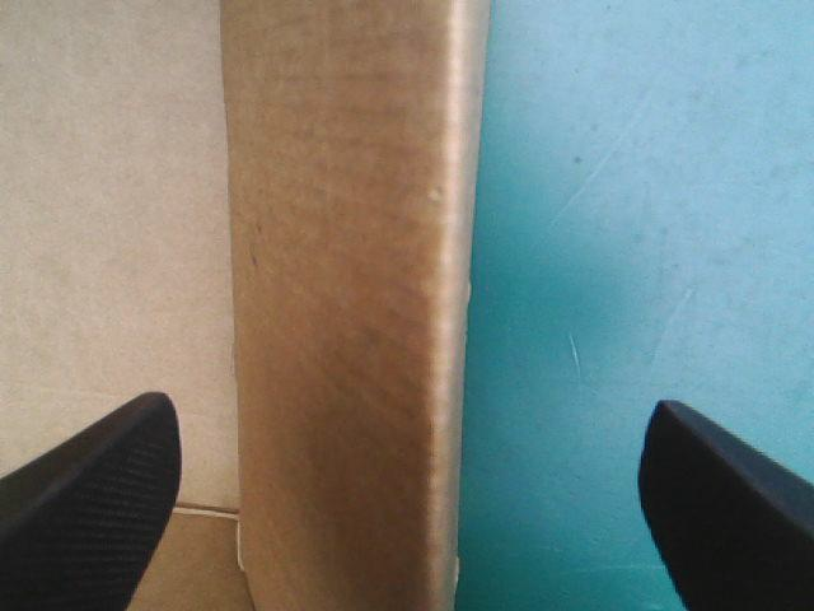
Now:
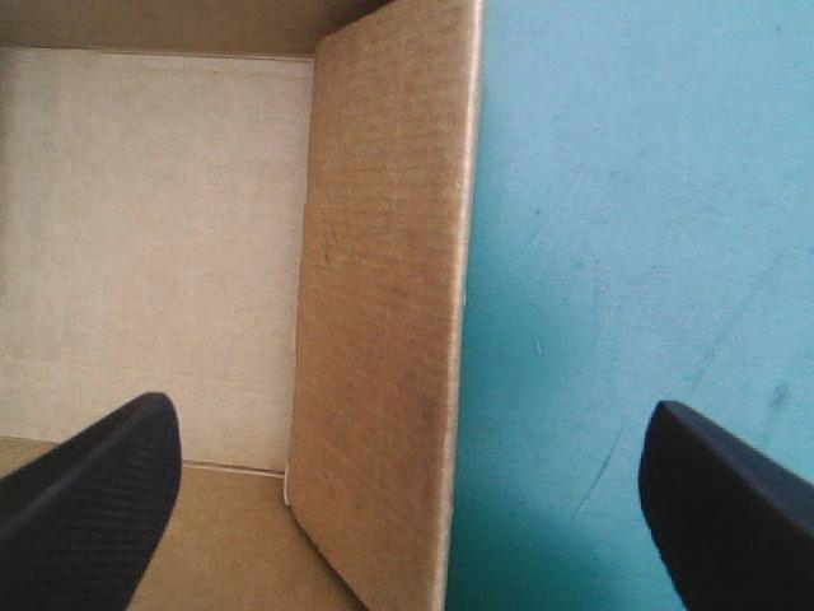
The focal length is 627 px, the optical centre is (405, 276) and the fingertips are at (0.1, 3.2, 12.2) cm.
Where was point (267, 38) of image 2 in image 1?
out of view
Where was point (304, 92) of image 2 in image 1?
out of view
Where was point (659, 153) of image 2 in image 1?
[769, 61]
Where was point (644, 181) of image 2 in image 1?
[742, 107]
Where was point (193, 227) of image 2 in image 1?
[81, 194]
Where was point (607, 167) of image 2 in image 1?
[686, 86]
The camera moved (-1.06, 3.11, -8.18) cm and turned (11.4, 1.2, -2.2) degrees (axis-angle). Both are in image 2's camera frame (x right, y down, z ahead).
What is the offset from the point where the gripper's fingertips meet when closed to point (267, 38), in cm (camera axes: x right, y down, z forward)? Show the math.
Same point in image 1: out of view, so can't triangulate
Estimated depth ≈ 25.2 cm
Right of the camera = (x - centre x) * depth / focal length = (267 - 405) * 25.2 / 627 = -5.5 cm
Down from the camera = (y - centre y) * depth / focal length = (38 - 276) * 25.2 / 627 = -9.6 cm
From the fingertips = (right, down, depth) - fingertips = (-5.5, -9.6, 25.2) - (0.1, 3.2, 12.2) = (-5.6, -12.8, 13.0) cm
Between the fingers? no
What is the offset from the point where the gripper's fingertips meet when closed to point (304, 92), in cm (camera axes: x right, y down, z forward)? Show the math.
Same point in image 1: out of view, so can't triangulate
Estimated depth ≈ 26.9 cm
Right of the camera = (x - centre x) * depth / focal length = (304 - 405) * 26.9 / 627 = -4.3 cm
Down from the camera = (y - centre y) * depth / focal length = (92 - 276) * 26.9 / 627 = -7.9 cm
From the fingertips = (right, down, depth) - fingertips = (-4.3, -7.9, 26.9) - (0.1, 3.2, 12.2) = (-4.4, -11.1, 14.7) cm
Between the fingers? no
